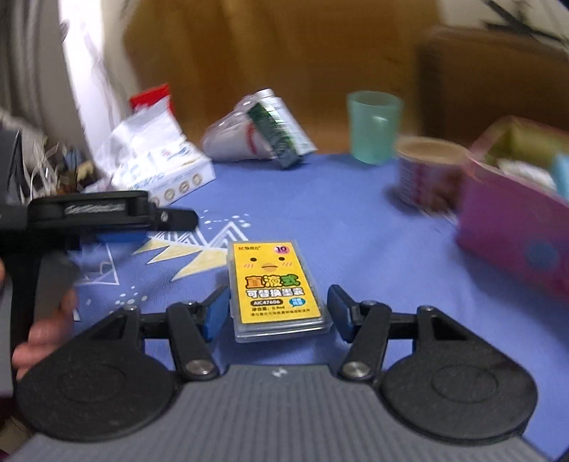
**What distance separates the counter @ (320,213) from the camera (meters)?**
Roughly 0.264 m from the viewpoint.

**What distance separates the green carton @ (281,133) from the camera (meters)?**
Roughly 0.392 m from the viewpoint.

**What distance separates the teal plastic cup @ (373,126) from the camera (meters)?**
Roughly 0.343 m from the viewpoint.

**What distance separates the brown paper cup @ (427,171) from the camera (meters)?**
Roughly 0.223 m from the viewpoint.

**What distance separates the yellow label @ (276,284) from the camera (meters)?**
Roughly 0.132 m from the viewpoint.

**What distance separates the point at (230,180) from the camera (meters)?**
Roughly 0.402 m from the viewpoint.

